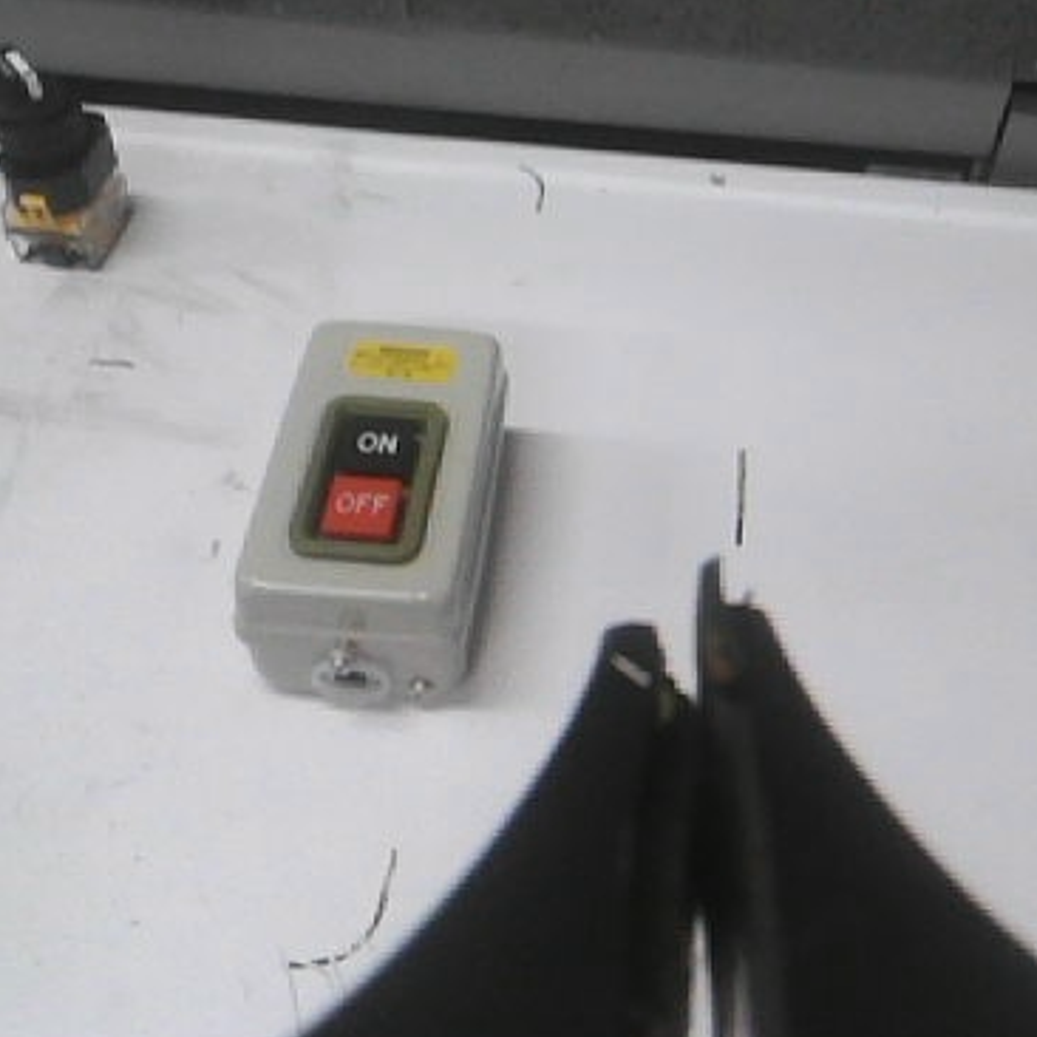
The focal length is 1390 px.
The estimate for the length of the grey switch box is 10.4 centimetres.
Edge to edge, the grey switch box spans 6.0 centimetres.
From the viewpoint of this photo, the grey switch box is 34.7 centimetres away.
